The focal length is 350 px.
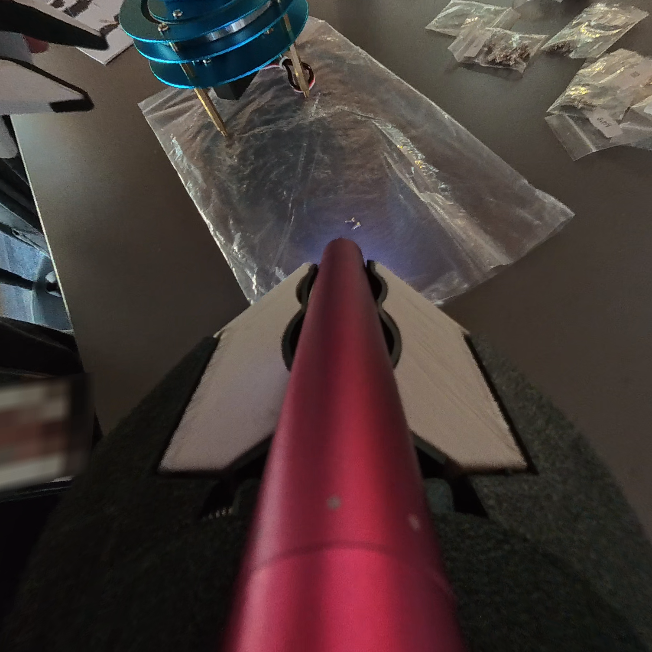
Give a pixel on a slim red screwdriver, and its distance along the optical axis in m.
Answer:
(335, 470), 0.054 m

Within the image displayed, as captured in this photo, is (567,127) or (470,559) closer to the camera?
(470,559)

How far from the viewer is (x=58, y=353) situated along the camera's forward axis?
9.25 inches

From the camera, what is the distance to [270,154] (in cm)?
24.9

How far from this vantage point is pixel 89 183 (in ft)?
0.94

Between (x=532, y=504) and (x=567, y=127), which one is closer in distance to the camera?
(x=532, y=504)

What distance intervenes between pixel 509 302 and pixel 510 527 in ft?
0.46

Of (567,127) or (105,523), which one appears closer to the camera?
(105,523)

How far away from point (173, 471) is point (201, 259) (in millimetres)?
185

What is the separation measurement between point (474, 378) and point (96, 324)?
0.772 feet

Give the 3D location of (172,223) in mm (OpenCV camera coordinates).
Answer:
(-106, -73, 248)

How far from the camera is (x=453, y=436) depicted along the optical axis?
0.224 ft

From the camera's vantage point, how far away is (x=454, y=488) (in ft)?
0.21

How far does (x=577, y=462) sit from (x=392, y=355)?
0.04m

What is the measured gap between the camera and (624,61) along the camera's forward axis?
0.19m

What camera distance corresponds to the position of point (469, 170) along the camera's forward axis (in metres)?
0.20

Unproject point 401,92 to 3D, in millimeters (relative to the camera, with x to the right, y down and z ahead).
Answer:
(56, -171, 240)

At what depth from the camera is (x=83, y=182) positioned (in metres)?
0.29
